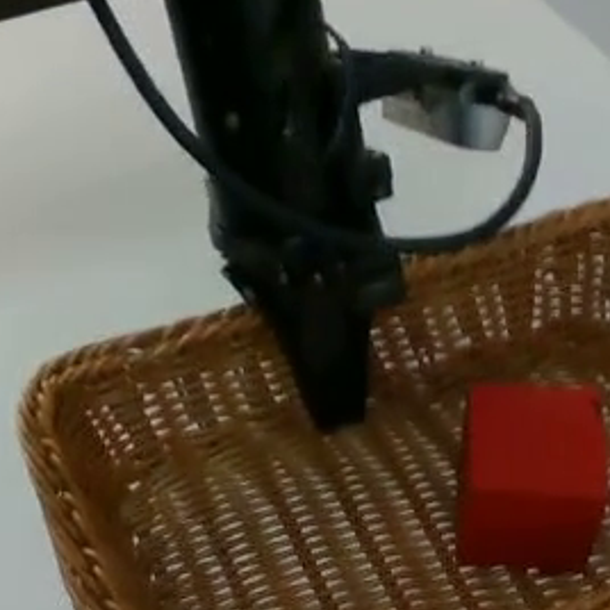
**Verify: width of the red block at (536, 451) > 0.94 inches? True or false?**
True.

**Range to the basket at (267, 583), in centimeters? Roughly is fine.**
Approx. 61 centimeters.

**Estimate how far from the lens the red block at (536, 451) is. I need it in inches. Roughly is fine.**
Approx. 23 inches.

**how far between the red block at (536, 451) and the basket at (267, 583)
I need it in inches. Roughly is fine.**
Approx. 5 inches.

